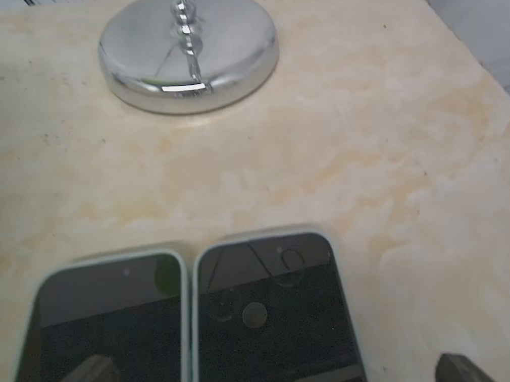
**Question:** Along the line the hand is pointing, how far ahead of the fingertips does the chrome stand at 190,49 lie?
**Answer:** 7.7 in

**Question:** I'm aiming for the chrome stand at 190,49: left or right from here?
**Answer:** left

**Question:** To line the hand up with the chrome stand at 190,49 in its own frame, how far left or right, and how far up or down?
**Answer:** 2.6 in left, 1.8 in up

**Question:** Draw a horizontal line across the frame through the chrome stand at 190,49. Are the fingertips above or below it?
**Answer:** below

